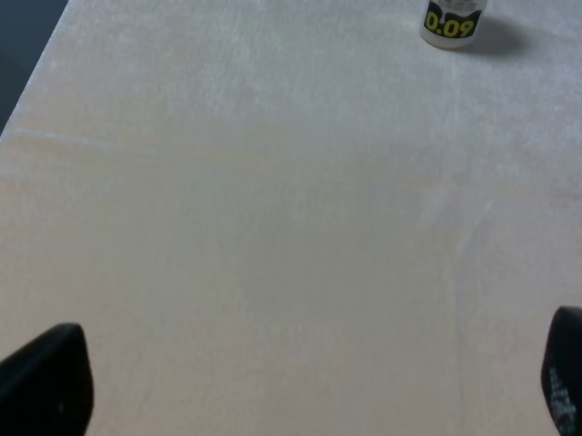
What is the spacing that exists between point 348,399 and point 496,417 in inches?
3.13

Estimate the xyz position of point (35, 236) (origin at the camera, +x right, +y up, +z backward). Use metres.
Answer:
(-0.172, -0.015, -0.377)

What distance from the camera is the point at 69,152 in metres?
0.426

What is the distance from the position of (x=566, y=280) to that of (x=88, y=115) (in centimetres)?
37.3

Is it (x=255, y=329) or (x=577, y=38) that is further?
(x=577, y=38)

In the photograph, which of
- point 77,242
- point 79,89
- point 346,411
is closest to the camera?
point 346,411

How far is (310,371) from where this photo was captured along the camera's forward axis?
12.54 inches

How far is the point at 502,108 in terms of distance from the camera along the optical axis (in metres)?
0.462

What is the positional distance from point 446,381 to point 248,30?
1.203 feet

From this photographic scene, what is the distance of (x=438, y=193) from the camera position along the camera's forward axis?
40.4 cm

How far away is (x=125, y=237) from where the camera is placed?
37.7cm

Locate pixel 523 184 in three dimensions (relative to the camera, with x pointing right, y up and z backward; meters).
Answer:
(0.171, 0.022, -0.409)

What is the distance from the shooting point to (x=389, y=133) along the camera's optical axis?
1.457ft

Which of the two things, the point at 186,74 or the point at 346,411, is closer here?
the point at 346,411

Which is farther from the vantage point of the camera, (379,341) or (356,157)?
(356,157)

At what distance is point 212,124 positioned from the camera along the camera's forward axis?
1.470 ft

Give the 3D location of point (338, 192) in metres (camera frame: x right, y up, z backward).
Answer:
(0.036, 0.017, -0.405)

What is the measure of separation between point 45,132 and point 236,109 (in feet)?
0.495

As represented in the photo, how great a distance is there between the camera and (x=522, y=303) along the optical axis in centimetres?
34.7

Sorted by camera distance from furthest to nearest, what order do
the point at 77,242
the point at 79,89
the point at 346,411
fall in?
the point at 79,89, the point at 77,242, the point at 346,411

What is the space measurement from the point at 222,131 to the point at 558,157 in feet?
0.855

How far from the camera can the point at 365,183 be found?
0.409 m

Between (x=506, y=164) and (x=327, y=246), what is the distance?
157mm
